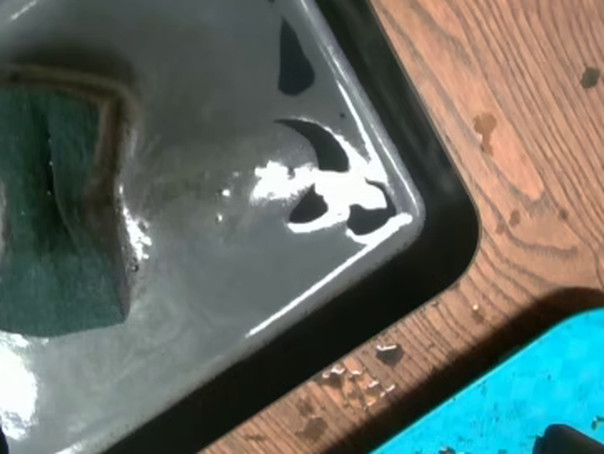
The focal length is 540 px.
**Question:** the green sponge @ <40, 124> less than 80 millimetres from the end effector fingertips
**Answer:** No.

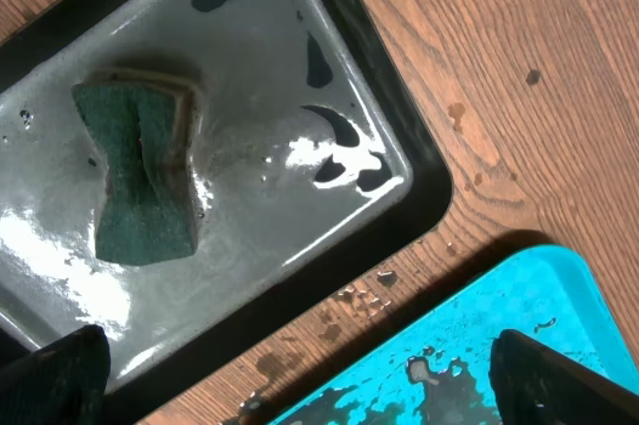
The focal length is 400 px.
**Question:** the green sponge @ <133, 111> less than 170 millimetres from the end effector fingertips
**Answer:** Yes.

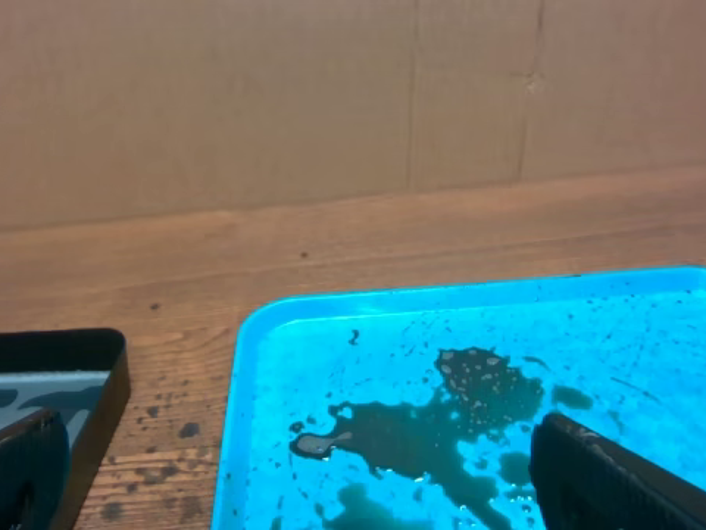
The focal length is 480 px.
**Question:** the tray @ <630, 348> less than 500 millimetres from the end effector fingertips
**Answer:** Yes.

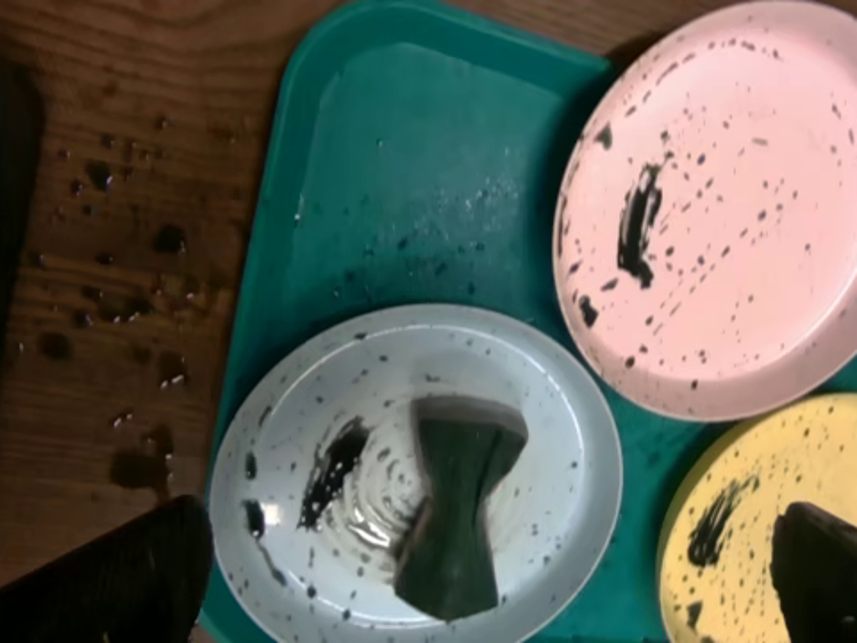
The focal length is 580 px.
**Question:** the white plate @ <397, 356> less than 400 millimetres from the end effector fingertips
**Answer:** Yes.

